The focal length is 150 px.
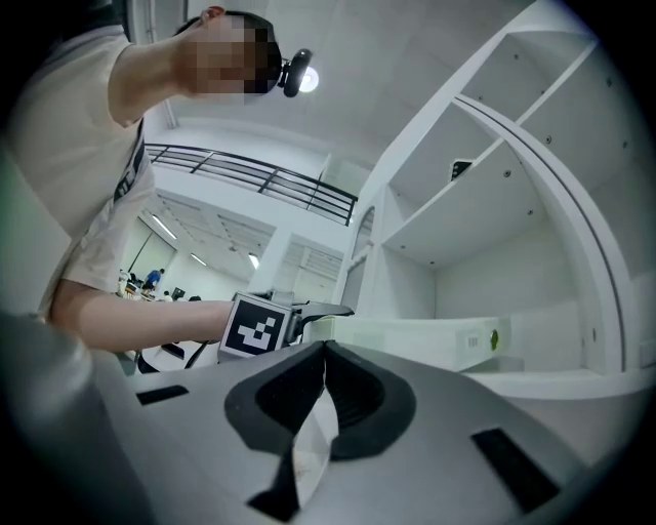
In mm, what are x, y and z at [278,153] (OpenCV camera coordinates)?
(-1098, -2481, 2953)

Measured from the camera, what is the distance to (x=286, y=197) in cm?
239.2

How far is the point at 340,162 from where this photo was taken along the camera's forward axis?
3.262 meters

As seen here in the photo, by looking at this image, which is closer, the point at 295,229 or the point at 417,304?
the point at 417,304

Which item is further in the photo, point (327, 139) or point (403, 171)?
point (327, 139)

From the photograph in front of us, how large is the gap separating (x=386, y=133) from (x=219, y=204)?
391.6 centimetres

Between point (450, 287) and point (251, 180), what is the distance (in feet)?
9.678

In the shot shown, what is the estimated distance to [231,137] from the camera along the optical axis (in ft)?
9.277

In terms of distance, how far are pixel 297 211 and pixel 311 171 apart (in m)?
1.556

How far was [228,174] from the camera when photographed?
2275 mm

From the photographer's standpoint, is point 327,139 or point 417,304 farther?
point 327,139

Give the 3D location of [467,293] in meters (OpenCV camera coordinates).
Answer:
(0.369, 0.079, 0.319)

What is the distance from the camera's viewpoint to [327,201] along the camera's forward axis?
2.492 metres

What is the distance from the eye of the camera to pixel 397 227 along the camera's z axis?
49.2cm

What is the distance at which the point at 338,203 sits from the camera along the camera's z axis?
2.603m

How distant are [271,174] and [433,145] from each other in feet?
8.674

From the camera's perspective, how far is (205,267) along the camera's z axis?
458.4cm
